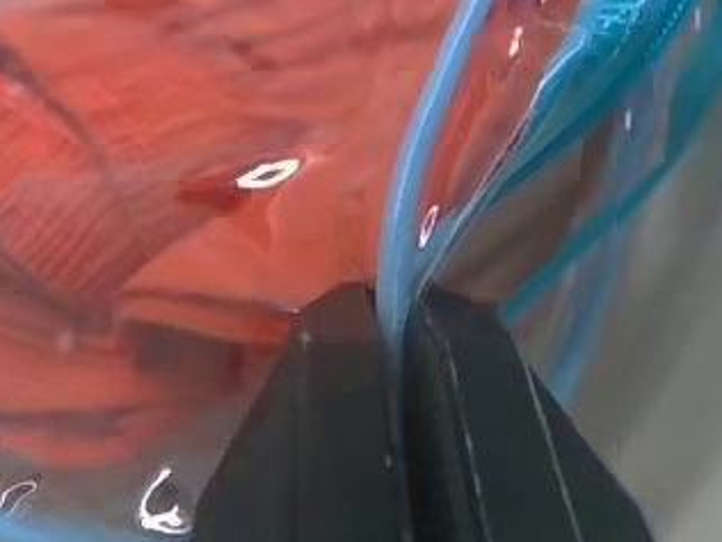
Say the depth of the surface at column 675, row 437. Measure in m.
0.154 m
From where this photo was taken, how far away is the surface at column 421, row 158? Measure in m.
0.097 m
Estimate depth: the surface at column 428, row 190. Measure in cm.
9.6 cm
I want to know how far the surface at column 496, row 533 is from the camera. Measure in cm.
6.1 cm
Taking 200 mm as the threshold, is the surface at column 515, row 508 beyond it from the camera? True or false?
false
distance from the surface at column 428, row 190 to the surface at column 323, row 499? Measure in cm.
4.3 cm
